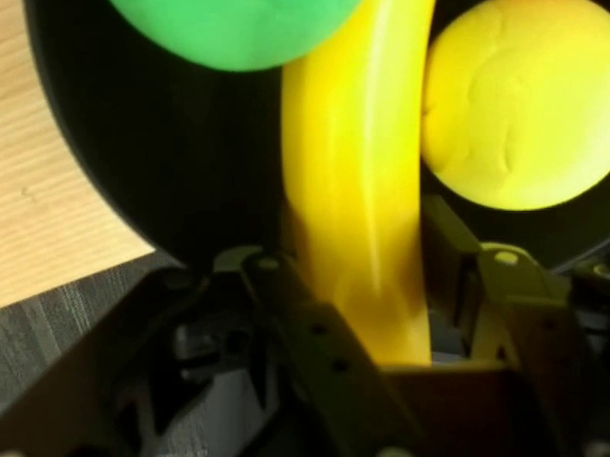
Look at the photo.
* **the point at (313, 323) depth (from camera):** 4 inches
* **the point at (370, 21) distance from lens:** 5 inches
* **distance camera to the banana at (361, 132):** 5 inches
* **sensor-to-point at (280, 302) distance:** 4 inches
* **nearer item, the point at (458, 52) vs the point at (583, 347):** the point at (583, 347)
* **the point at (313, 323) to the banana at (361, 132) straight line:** 2 inches
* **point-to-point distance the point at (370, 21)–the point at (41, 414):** 4 inches
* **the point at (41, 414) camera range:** 3 inches
